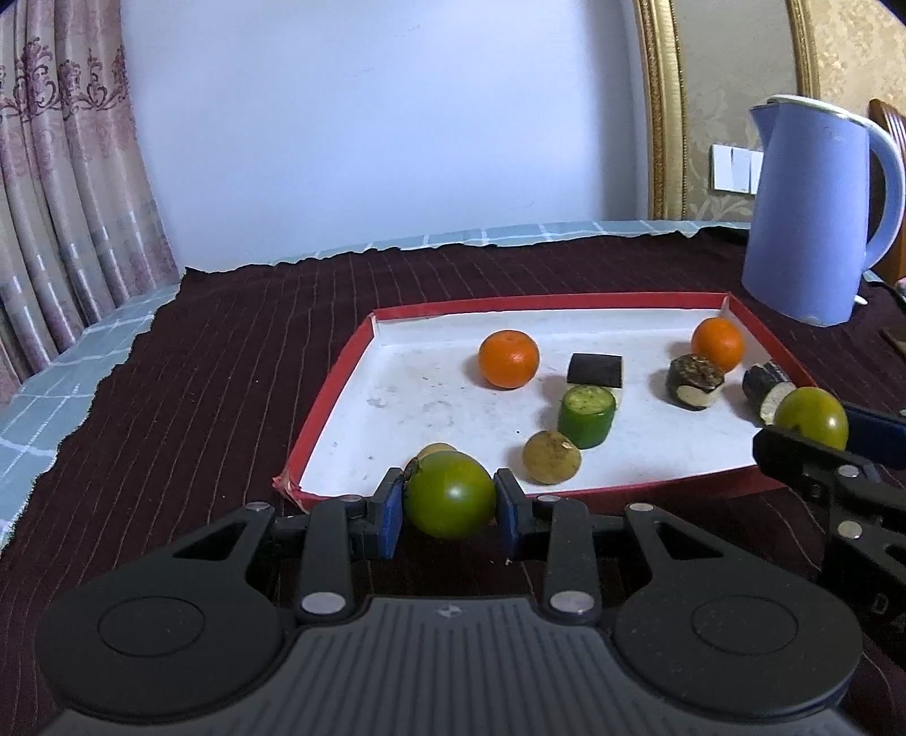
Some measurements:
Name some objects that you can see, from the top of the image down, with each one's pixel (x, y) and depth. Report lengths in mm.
- white light switch: [732, 167]; 603 mm
- dark eggplant piece: [602, 370]; 245 mm
- white tray: [409, 379]; 318 mm
- dark eggplant piece: [693, 381]; 237 mm
- dark eggplant piece: [765, 385]; 215 mm
- green cucumber piece: [586, 413]; 225 mm
- small brown potato: [549, 457]; 208 mm

